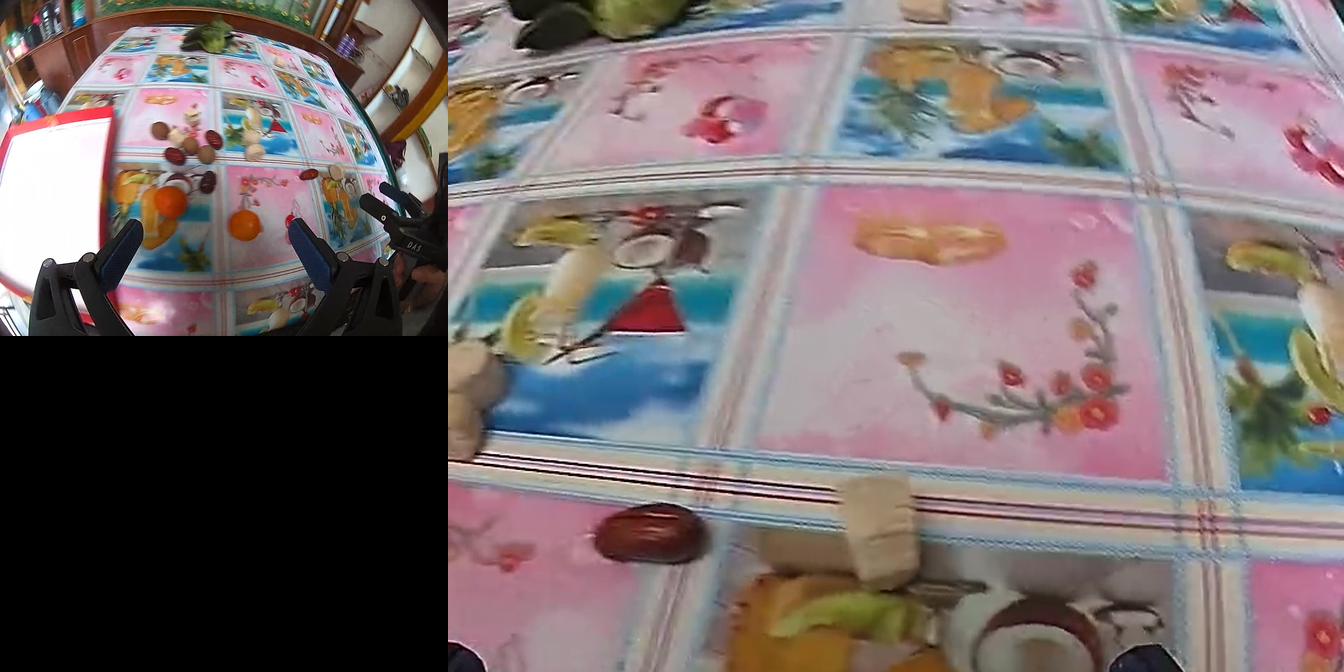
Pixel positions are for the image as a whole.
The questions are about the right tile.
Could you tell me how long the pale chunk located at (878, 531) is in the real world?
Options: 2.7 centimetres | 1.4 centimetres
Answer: 2.7 centimetres
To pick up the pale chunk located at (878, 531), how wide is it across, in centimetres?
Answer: 1.8 centimetres
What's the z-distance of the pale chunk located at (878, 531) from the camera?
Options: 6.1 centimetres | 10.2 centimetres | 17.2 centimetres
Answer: 17.2 centimetres
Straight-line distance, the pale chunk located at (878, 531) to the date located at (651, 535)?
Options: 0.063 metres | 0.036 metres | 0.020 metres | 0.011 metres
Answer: 0.063 metres
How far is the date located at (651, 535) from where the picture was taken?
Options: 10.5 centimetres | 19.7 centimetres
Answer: 19.7 centimetres
